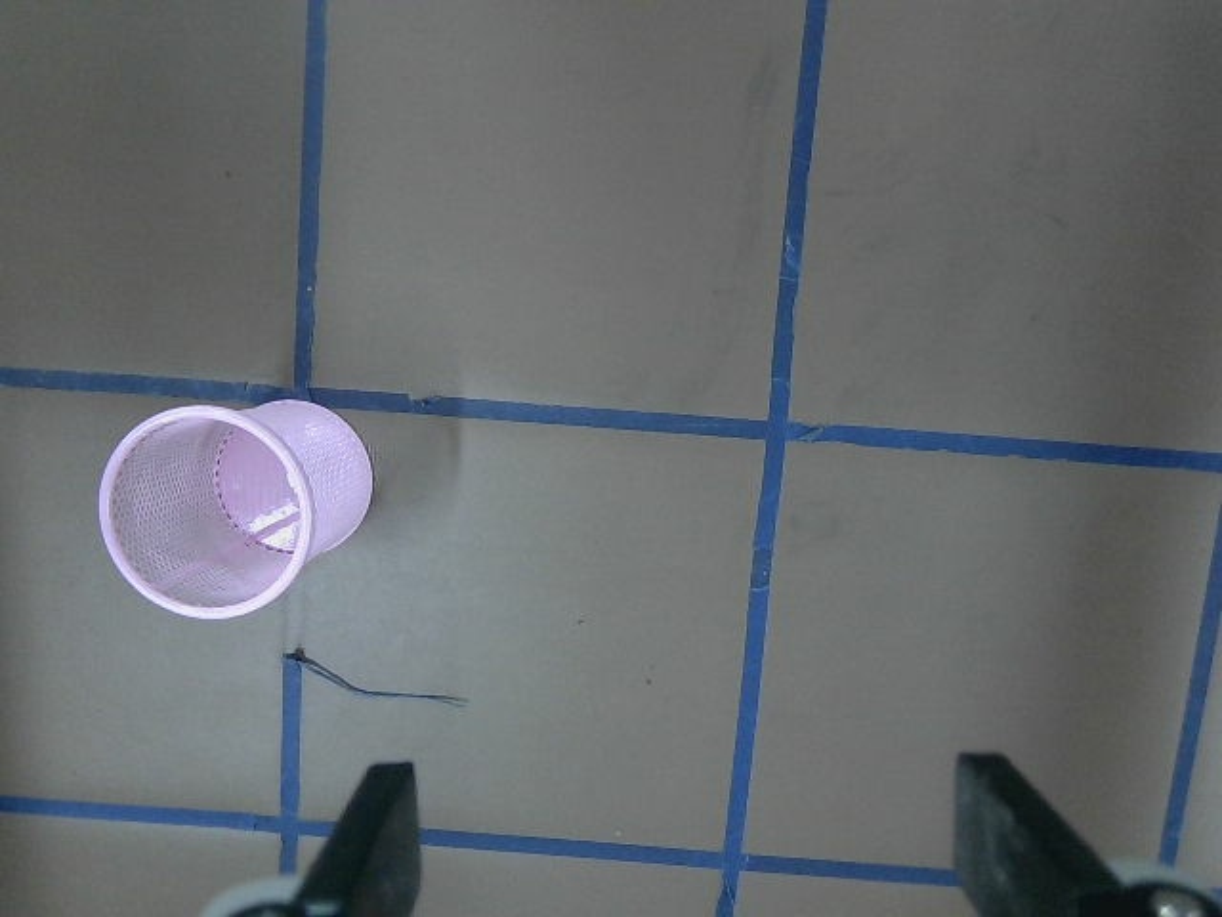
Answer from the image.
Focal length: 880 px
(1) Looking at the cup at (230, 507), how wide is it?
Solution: About 12.0 cm, judging by the image.
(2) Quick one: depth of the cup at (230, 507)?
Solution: The depth is 45.7 cm.
